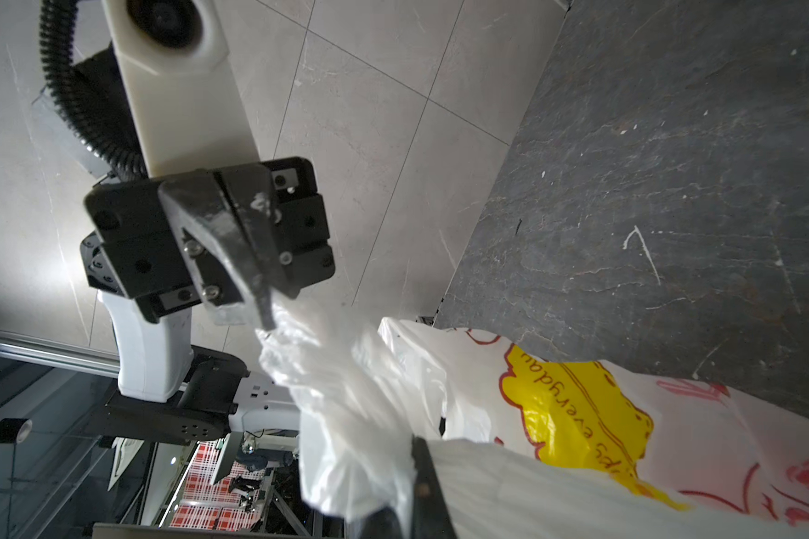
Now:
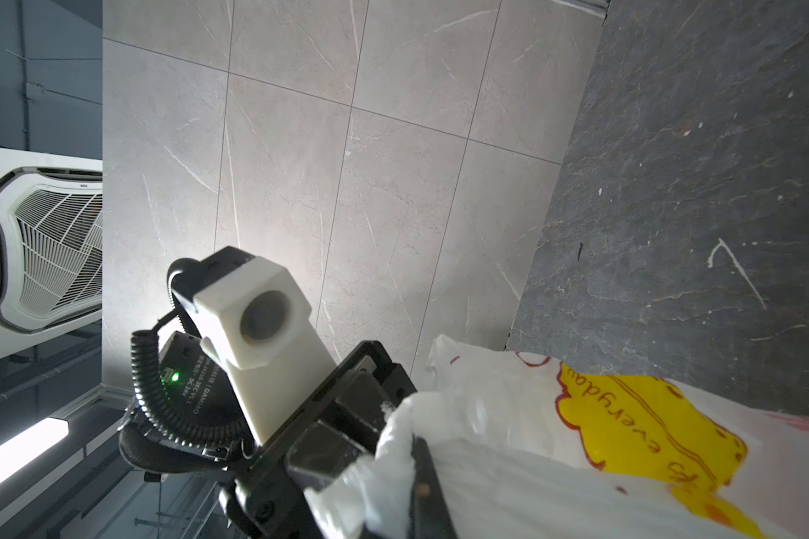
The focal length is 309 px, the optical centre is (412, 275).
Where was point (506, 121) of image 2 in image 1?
[467, 90]
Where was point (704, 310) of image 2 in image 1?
[615, 283]
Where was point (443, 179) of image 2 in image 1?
[398, 136]
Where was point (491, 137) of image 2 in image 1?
[450, 102]
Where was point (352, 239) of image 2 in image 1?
hidden
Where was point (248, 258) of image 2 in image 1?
moved
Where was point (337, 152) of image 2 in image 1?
[285, 79]
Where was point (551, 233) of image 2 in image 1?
[494, 208]
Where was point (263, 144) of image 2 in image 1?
hidden
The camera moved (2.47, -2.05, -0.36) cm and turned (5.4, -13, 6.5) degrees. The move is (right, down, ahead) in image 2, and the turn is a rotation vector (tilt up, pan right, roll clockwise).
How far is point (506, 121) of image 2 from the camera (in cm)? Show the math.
Match in image 1: (467, 90)
Lens distortion: small, but non-square pixels can throw off triangulation
Estimated depth ~ 63.5 cm
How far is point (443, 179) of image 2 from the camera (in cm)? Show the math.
Match in image 1: (398, 136)
Lens distortion: small, but non-square pixels can throw off triangulation
Estimated depth ~ 65.8 cm
